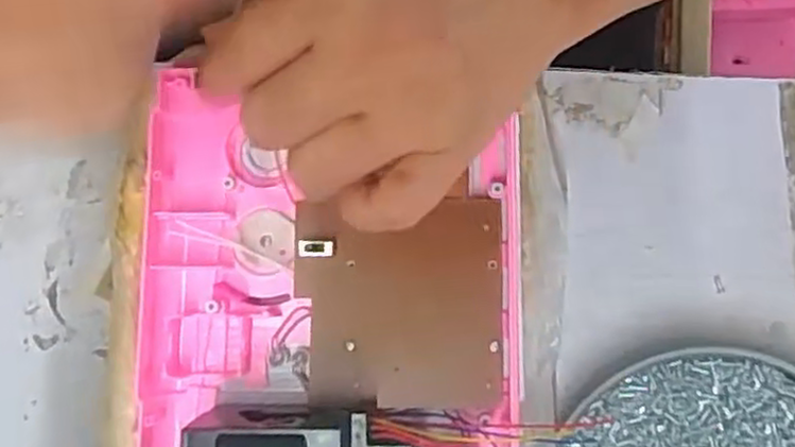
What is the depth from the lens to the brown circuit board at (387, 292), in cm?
26.9
